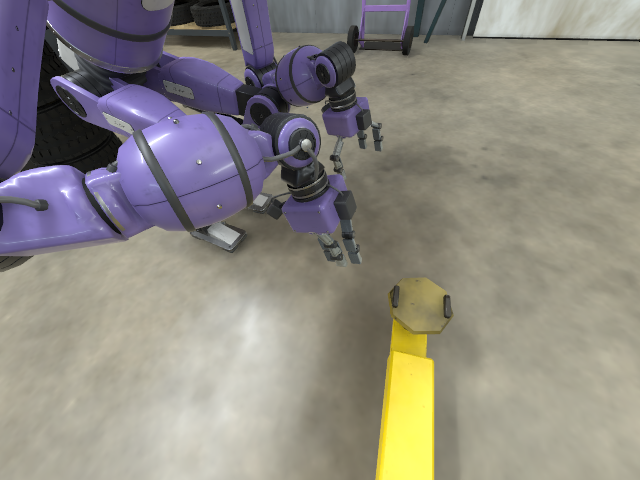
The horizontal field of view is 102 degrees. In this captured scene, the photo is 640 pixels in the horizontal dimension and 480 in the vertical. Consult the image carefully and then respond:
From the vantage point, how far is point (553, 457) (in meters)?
0.524

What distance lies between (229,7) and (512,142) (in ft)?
8.721

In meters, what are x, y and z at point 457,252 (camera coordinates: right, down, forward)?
(0.450, 0.041, 0.846)

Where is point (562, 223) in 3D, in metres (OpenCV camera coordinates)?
(0.828, -0.056, 0.881)

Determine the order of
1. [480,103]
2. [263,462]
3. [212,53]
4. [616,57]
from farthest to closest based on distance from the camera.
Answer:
[212,53] → [616,57] → [480,103] → [263,462]

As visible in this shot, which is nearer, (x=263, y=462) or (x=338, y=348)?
(x=263, y=462)

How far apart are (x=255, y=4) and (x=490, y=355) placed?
1.032m

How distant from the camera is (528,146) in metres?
1.159

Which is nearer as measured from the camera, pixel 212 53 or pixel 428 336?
pixel 428 336

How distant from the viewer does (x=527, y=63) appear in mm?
1706

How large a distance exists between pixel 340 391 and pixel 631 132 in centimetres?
167.9

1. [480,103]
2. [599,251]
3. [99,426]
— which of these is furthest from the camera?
[480,103]

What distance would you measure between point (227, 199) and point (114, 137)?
129.7cm

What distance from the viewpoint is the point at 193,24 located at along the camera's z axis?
2.573 meters

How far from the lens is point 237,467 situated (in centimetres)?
55.7

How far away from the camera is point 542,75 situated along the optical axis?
1.580m

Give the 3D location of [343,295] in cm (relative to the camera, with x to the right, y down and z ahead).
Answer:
(7.1, 16.9, 78.5)

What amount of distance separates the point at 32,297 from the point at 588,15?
3.424 m

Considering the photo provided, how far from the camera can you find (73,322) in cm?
80.7

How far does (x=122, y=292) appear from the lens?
2.825 ft

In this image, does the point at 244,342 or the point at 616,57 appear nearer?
the point at 244,342

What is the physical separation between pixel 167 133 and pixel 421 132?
4.317 feet

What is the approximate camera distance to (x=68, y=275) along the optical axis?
92.6 cm
